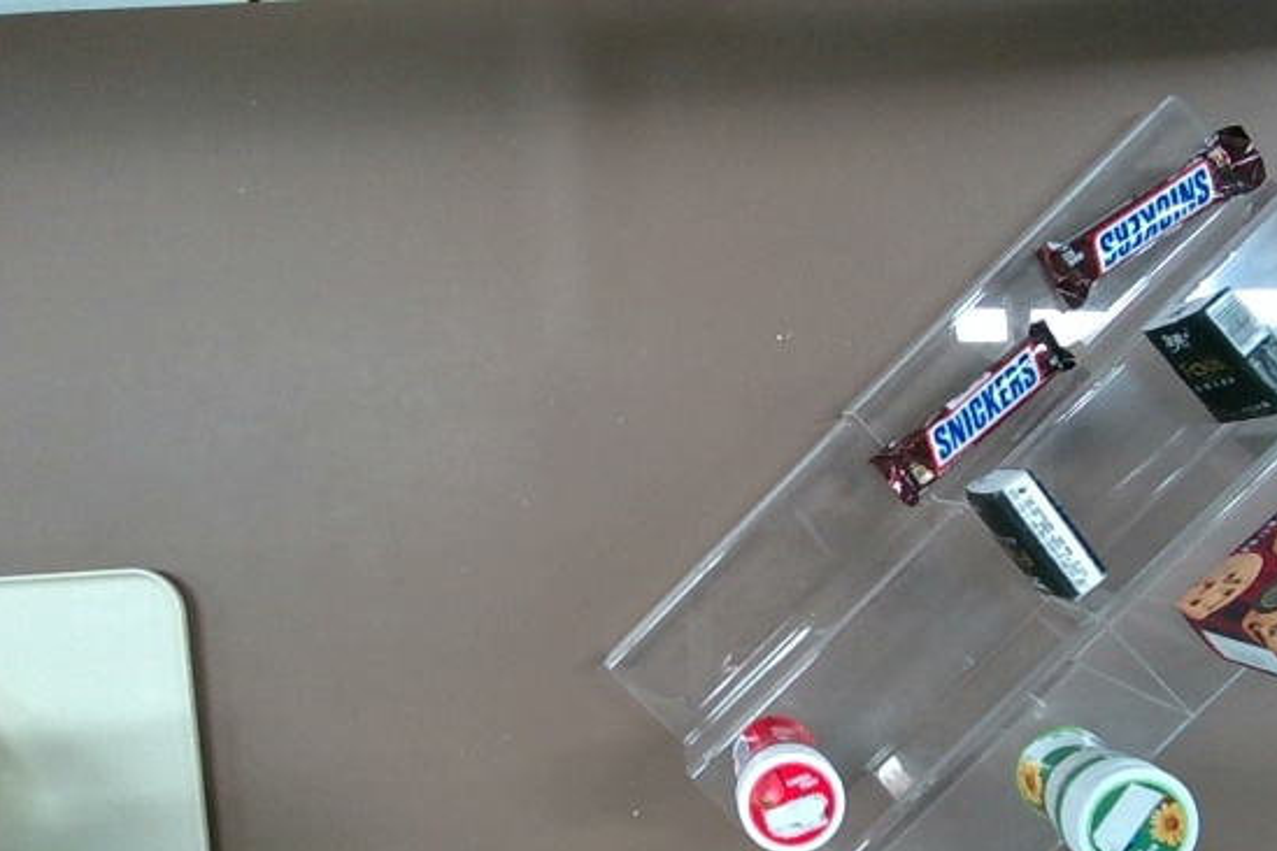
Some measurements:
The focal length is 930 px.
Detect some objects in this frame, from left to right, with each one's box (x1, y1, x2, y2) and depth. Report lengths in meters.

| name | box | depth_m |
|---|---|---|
| brown chocolate bar | [870, 321, 1075, 507] | 0.538 |
| small black box | [965, 467, 1107, 600] | 0.456 |

